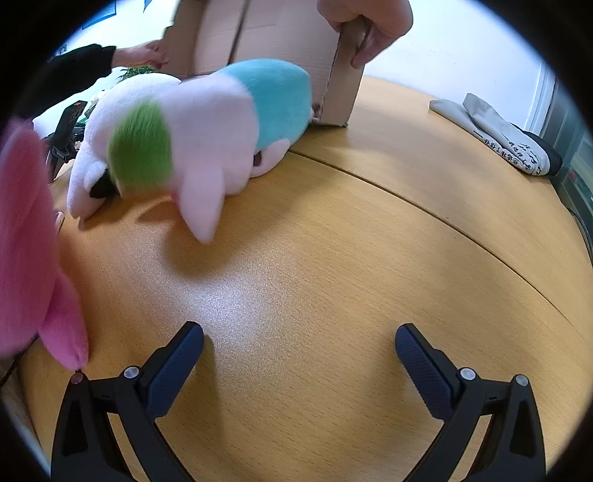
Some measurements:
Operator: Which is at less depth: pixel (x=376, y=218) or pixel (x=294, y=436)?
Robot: pixel (x=294, y=436)
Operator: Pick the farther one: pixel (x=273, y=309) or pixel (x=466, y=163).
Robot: pixel (x=466, y=163)
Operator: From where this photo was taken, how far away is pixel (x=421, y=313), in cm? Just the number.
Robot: 11.8
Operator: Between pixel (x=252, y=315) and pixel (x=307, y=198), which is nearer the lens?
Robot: pixel (x=252, y=315)
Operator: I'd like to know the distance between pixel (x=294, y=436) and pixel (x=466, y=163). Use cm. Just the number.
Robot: 36.6
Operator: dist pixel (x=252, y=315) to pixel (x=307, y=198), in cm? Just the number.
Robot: 10.1
